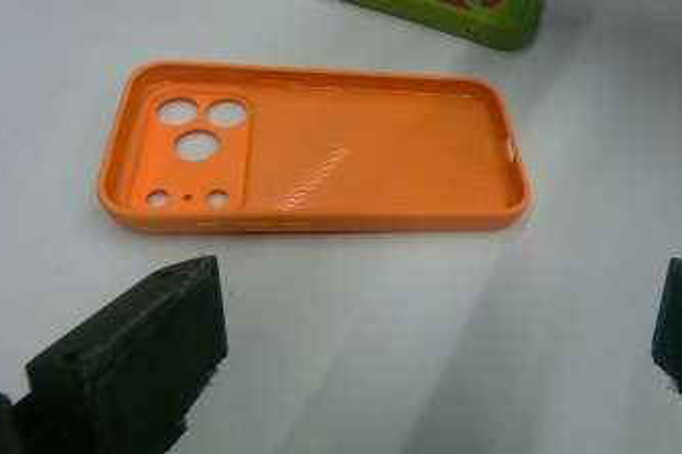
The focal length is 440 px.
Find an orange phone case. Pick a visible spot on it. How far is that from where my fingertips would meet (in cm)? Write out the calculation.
Where the fingertips would meet: at (437, 272), depth ≈ 11.4 cm
Orange phone case: at (315, 146), depth ≈ 18.2 cm
Ahead = object depth - fingertip depth = 18.2 - 11.4 = 6.8 cm
Right of the fingertips ≈ -4.4 cm
Down from the fingertips ≈ -4.7 cm
Distance = √(ahead² + right² + down²) = √(6.8² + (-4.4)² + (-4.7)²) = 9.4 cm
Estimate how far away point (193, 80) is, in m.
0.185
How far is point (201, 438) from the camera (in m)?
0.124
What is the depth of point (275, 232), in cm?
16.1
